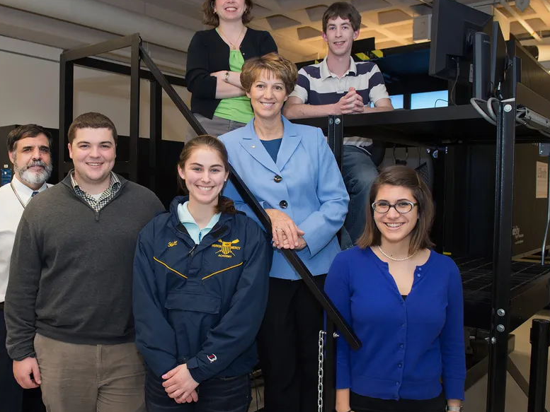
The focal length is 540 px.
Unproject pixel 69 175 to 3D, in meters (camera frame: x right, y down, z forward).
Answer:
(-0.75, -0.11, 1.92)

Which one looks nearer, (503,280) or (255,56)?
(503,280)

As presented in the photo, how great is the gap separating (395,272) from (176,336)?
0.71 metres

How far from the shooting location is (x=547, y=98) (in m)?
3.42

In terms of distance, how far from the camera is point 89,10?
4.49 m

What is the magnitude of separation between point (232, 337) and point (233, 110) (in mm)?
1026

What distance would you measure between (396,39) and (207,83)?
5068 mm

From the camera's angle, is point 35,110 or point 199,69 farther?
point 35,110

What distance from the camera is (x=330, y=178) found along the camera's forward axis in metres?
1.94

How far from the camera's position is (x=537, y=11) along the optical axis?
5.54m

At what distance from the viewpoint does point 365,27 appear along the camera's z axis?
6.12 meters

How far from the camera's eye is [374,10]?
5540 mm

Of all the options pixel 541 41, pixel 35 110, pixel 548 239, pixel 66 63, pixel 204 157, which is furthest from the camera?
pixel 541 41

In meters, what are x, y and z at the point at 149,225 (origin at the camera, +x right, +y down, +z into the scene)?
(-0.41, 0.06, 1.74)

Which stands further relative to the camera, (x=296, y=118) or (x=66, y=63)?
(x=66, y=63)

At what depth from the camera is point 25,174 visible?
2.33 metres

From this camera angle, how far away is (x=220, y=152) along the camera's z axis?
68.7 inches

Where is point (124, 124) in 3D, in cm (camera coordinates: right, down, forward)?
(-177, -97, 623)

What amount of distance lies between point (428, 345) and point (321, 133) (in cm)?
82

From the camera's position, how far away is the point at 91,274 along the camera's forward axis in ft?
5.85

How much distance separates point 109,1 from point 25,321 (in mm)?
4318

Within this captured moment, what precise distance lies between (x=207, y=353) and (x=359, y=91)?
1.34 metres

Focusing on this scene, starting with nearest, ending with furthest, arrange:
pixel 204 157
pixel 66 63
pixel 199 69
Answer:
pixel 204 157
pixel 199 69
pixel 66 63
